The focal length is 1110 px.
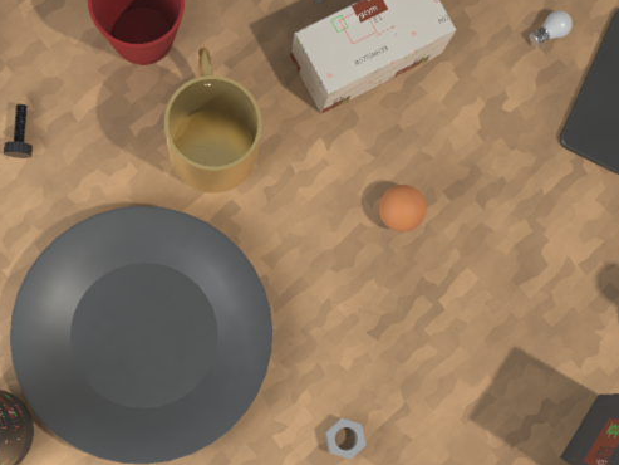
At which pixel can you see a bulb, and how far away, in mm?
(553, 28), 1044 mm

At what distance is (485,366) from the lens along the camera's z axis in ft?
3.312

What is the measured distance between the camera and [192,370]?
3.226 feet

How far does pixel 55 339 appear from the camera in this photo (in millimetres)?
973

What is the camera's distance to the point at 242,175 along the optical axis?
3.229 feet

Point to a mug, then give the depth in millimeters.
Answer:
(212, 131), 1019 millimeters

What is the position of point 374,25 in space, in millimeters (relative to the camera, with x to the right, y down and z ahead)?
(57, -180, 981)

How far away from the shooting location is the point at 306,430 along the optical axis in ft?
3.238

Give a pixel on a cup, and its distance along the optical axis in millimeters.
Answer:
[137, 8], 1031 millimeters

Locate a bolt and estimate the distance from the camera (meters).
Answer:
[19,142], 0.983 meters

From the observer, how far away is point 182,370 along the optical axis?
98.2cm

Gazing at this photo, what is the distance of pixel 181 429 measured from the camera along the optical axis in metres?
0.965

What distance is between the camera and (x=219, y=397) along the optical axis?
0.973 meters

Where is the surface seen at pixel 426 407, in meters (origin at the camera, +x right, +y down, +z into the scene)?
(0.106, 0.159, 0.999)
